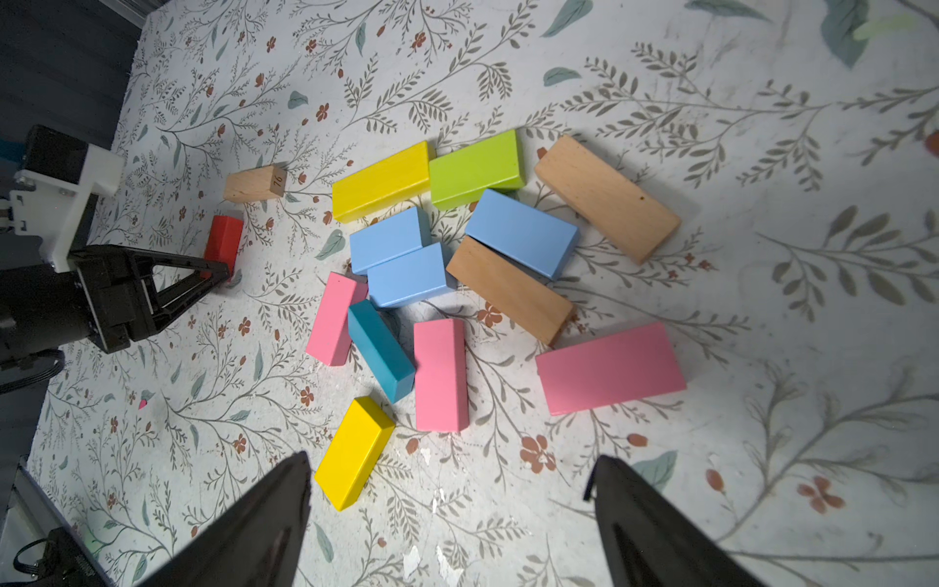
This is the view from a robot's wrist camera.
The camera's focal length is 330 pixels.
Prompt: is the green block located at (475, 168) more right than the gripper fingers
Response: Yes

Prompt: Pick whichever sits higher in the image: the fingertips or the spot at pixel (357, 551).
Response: The fingertips

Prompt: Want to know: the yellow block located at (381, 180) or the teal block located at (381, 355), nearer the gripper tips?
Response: The teal block

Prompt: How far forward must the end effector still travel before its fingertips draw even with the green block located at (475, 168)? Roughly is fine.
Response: Around 15 centimetres

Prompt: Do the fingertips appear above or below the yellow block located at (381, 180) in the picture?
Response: Below

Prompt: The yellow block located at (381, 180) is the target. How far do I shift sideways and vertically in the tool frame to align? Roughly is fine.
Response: Left 6 centimetres / up 5 centimetres

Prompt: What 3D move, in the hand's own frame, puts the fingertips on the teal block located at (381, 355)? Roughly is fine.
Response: Left 5 centimetres / down 4 centimetres / forward 10 centimetres

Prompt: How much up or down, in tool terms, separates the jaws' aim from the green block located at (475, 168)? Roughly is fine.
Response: Up 6 centimetres

